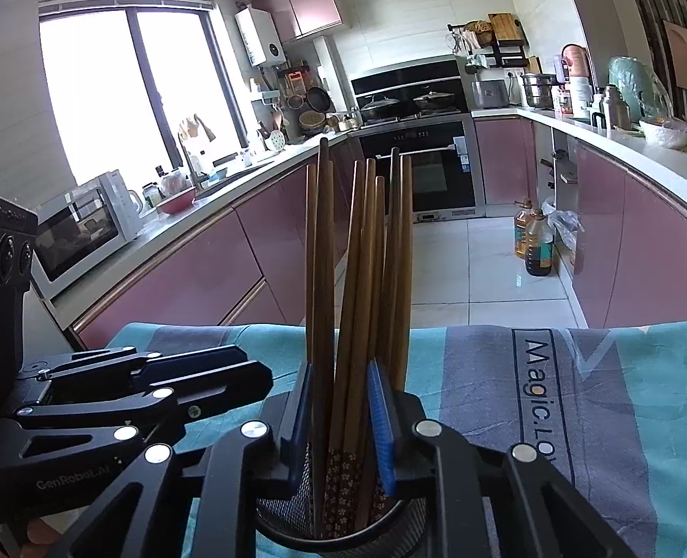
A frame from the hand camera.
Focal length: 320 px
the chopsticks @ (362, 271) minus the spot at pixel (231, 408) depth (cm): 2.2
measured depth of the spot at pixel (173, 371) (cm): 12.9
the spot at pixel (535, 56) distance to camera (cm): 160.6
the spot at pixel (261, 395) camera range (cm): 12.8
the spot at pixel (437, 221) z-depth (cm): 232.0
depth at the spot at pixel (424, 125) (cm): 196.2
